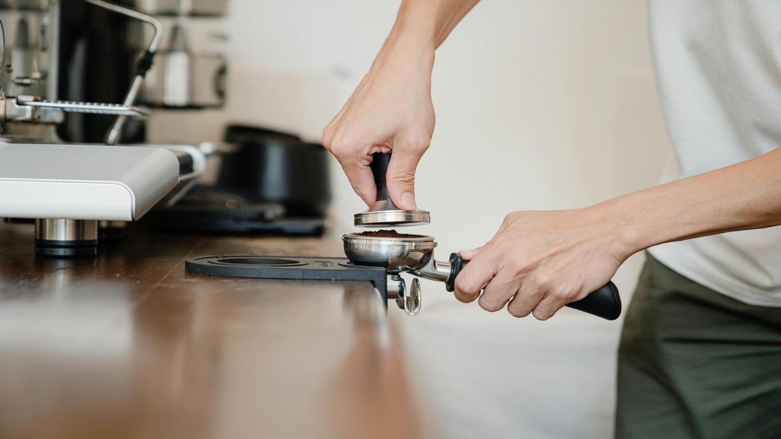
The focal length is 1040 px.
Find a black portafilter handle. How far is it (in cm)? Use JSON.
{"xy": [589, 303], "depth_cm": 82.4}
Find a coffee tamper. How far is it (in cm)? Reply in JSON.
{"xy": [386, 204], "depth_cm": 81.0}
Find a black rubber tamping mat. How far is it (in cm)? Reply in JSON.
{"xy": [287, 268], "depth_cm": 75.8}
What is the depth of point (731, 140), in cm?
103.3
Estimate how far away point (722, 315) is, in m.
1.063
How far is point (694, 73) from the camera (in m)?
1.061
